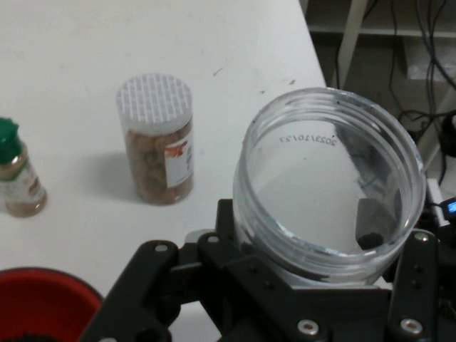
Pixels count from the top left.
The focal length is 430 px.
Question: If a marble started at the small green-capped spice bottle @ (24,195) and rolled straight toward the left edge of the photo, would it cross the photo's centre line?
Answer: No

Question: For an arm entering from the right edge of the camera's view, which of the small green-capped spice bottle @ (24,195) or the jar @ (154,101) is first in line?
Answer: The jar

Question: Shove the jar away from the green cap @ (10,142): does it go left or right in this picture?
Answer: Right

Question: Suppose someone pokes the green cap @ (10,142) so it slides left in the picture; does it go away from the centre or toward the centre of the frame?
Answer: Away from the centre

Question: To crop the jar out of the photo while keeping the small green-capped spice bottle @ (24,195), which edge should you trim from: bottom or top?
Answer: Top

